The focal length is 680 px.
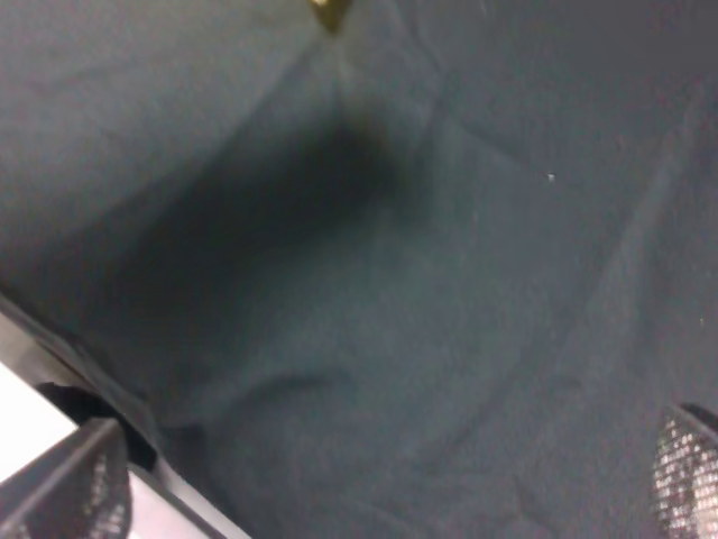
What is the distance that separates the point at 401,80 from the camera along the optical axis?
400 mm

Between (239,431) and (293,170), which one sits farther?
(293,170)

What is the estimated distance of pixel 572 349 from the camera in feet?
1.161

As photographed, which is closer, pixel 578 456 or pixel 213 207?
pixel 578 456

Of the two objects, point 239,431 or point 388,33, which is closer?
point 239,431

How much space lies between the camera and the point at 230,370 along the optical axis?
13.94 inches

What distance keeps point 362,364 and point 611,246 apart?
0.485ft

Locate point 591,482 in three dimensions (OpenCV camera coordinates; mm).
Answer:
(112, 103, 337)

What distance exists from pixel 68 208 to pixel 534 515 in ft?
0.965

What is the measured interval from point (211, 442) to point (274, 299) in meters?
0.079

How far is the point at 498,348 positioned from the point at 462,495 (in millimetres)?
75

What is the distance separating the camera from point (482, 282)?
36.5cm

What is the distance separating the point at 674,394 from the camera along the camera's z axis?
346 millimetres

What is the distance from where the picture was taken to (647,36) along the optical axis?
405 mm

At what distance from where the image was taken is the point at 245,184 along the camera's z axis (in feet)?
1.258

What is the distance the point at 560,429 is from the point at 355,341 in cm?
11.2

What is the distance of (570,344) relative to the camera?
13.96 inches

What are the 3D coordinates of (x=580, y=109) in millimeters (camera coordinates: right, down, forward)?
(125, -92, 393)

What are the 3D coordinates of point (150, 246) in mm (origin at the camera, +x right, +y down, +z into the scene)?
(-115, -13, 375)

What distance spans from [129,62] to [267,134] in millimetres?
95

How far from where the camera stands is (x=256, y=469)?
0.340m
